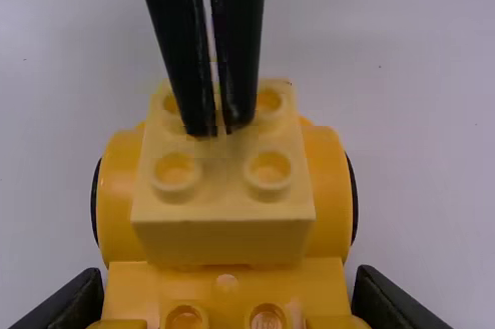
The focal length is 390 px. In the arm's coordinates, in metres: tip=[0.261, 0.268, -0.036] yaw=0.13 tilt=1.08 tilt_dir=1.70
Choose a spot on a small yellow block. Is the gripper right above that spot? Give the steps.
Small yellow block: pixel (224, 199)
Where the gripper would land: (230, 290)
Error right in the picture: about 0.000 m
Error up in the picture: about 0.004 m
Picture right, in the arm's axes = (cos(yaw), sin(yaw)) = (cos(0.13), sin(0.13)) = (0.992, 0.130)
Picture up, in the arm's axes = (-sin(yaw), cos(yaw)) = (-0.130, 0.992)
Move = error right * picture right + error up * picture up = 0.000 * (0.992, 0.130) + 0.004 * (-0.130, 0.992) = (-0.001, 0.004) m
Goal = tip + move = (0.261, 0.268) + (-0.001, 0.004) = (0.260, 0.272) m
Length of the move = sqrt((-0.001)^2 + 0.004^2) = 0.004 m
Lined up (within 0.02 m)? 0.004 < 0.02, so yes
